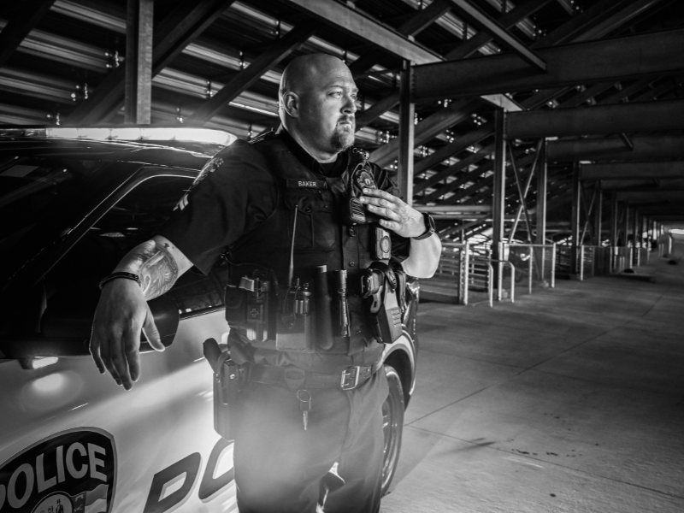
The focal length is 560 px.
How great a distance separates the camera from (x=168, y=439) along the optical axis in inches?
65.4

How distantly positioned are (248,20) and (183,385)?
25.2ft

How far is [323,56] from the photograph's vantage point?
1.78 m

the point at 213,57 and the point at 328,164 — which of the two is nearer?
the point at 328,164

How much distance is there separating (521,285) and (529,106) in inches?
184

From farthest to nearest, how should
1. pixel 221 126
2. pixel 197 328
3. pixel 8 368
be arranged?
pixel 221 126 > pixel 197 328 > pixel 8 368

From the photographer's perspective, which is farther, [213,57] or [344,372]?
[213,57]

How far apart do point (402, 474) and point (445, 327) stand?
4794mm

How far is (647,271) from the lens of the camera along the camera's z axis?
25812 mm

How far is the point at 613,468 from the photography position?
3.14 m

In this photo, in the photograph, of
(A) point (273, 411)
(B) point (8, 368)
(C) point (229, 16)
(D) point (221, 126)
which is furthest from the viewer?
(D) point (221, 126)

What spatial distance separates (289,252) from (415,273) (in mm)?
603

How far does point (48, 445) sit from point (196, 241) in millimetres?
603

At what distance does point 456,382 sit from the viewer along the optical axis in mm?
4844

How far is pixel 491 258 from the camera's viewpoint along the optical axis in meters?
12.2

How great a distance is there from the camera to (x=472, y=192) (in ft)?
80.9

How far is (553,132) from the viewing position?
1246 cm

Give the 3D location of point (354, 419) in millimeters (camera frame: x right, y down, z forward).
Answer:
(38, 504, 1727)

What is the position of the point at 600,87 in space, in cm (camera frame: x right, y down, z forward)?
(646, -422, 1395)

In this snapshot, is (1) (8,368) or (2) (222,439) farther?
(2) (222,439)

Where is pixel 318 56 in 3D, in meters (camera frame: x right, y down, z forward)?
(-0.07, -0.64, 1.77)

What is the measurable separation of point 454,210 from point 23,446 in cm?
2135

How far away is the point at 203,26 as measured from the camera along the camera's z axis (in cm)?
708
